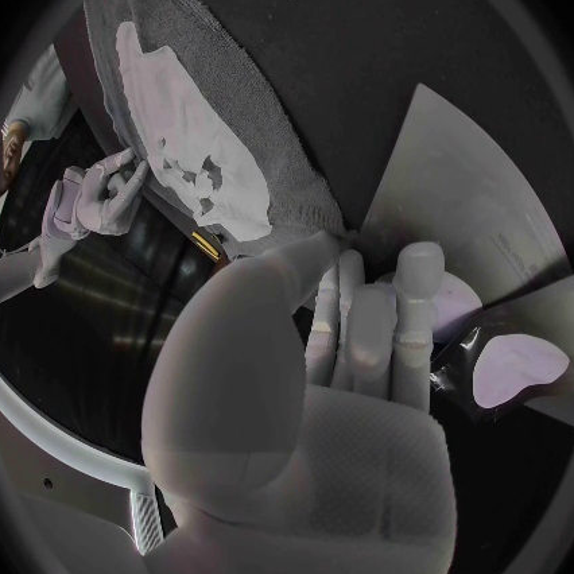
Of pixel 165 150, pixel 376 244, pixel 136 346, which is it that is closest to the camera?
pixel 376 244

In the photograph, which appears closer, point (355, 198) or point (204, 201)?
point (355, 198)

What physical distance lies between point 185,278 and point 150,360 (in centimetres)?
54.0

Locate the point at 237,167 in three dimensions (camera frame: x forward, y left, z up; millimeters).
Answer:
(117, 35, 68)

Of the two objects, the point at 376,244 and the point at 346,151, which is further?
the point at 376,244

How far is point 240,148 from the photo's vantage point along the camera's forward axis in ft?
0.33

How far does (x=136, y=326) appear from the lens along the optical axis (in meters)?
0.95

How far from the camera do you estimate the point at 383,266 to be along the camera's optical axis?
110 mm

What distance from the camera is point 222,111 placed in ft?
0.26

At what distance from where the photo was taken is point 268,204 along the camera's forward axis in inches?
5.16

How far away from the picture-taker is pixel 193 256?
1126mm

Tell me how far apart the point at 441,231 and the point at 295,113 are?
0.08 metres

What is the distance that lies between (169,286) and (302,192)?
1.23m

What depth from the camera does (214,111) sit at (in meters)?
0.08

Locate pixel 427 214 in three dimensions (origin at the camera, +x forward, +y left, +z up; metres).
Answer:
(0.063, -0.060, 0.026)

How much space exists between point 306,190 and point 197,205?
19.1 centimetres

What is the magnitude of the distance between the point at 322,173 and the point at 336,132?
2.2 cm

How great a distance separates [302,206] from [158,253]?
1.19 m

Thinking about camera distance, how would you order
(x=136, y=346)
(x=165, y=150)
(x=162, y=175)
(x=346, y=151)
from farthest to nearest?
1. (x=136, y=346)
2. (x=162, y=175)
3. (x=165, y=150)
4. (x=346, y=151)

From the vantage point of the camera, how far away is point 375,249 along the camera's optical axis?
10.3 centimetres

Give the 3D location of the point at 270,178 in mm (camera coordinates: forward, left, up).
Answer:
(108, 11, 55)

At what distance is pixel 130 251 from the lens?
2.790 ft

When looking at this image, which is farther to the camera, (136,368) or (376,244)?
(136,368)
